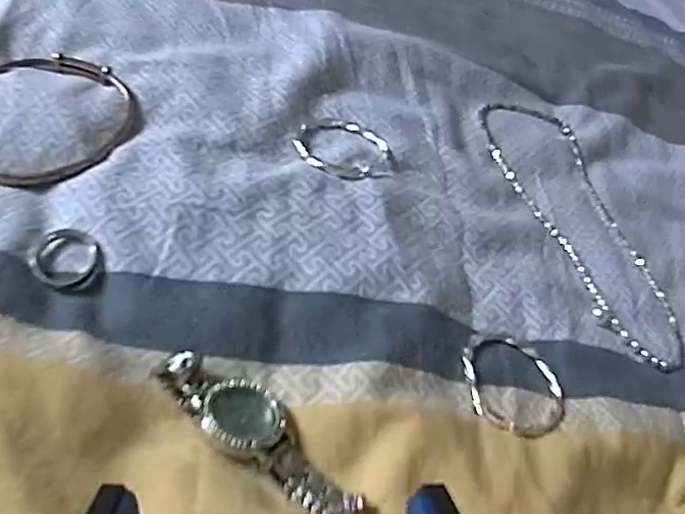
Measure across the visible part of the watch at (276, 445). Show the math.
Actual span ~ 6.6 cm
Edge pixels: (168, 359), (359, 512)
Span in pixels = sqrt((359 - 168)**2 + (512 - 359)**2) = 245 px
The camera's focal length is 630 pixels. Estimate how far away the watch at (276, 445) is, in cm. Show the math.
Distance = focal length * actual span / span in pixels = 630 * 6.6 / 245 = 17.0 cm
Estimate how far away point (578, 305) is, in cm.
22.7
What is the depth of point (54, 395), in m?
0.157
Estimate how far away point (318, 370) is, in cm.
18.0
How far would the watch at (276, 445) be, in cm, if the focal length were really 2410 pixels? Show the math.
Distance = focal length * actual span / span in pixels = 2410 * 6.6 / 245 = 64.9 cm
